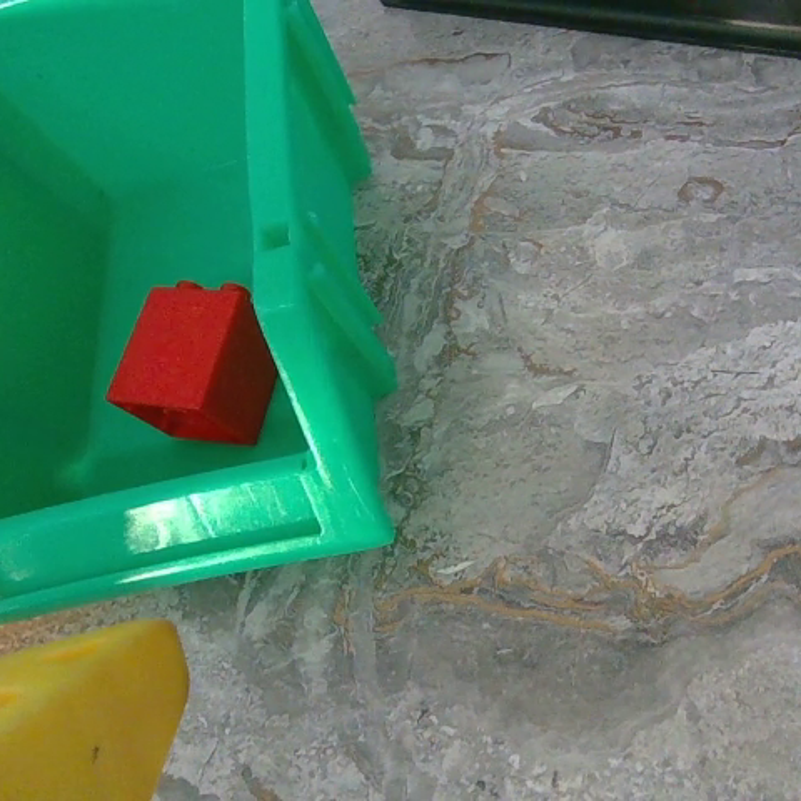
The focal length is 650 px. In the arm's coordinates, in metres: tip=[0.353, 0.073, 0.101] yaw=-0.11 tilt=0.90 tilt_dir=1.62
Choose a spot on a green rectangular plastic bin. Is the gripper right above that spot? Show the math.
Green rectangular plastic bin: pixel (154, 142)
Going straight down, the gripper lands at: (572, 673)
Error right in the image: about -0.140 m
Error up in the image: about 0.185 m
Image right, in the arm's axes = (cos(yaw), sin(yaw)) = (cos(-0.11), sin(-0.11)) = (0.994, -0.110)
Image up, in the arm's axes = (-sin(yaw), cos(yaw)) = (0.110, 0.994)
Move = error right * image right + error up * image up = -0.140 * (0.994, -0.110) + 0.185 * (0.110, 0.994) = (-0.119, 0.199) m
Goal = tip + move = (0.353, 0.073) + (-0.119, 0.199) = (0.234, 0.272) m
Distance to move = sqrt((-0.119)^2 + 0.199^2) = 0.232 m
Lined up (within 0.02 m)? 0.232 >= 0.02, so no
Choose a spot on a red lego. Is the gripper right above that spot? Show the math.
Red lego: pixel (194, 374)
Going straight down, the gripper lands at: (572, 673)
Error right in the image: about -0.096 m
Error up in the image: about 0.079 m
Image right, in the arm's axes = (cos(yaw), sin(yaw)) = (cos(-0.11), sin(-0.11)) = (0.994, -0.110)
Image up, in the arm's axes = (-sin(yaw), cos(yaw)) = (0.110, 0.994)
Move = error right * image right + error up * image up = -0.096 * (0.994, -0.110) + 0.079 * (0.110, 0.994) = (-0.087, 0.089) m
Goal = tip + move = (0.353, 0.073) + (-0.087, 0.089) = (0.266, 0.162) m
Distance to move = sqrt((-0.087)^2 + 0.089^2) = 0.124 m
Lined up (within 0.02 m)? 0.124 >= 0.02, so no
